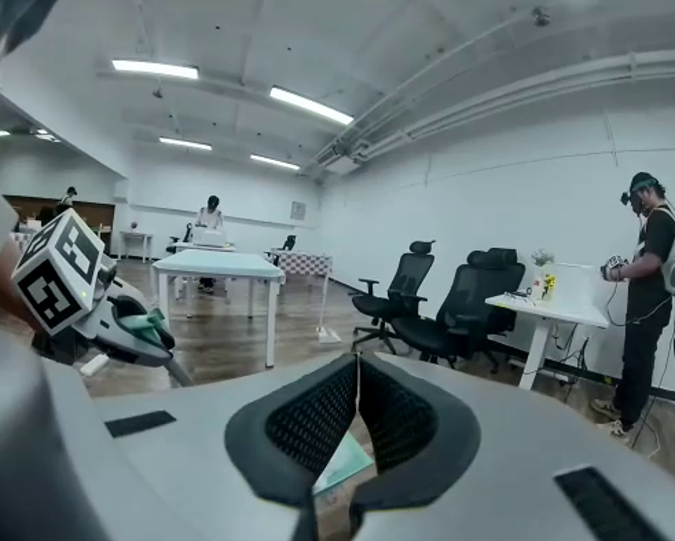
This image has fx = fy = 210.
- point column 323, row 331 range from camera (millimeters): 2149
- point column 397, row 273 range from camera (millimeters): 2243
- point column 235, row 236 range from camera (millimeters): 5247
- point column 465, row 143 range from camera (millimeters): 2193
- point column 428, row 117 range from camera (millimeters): 2090
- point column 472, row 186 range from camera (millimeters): 2162
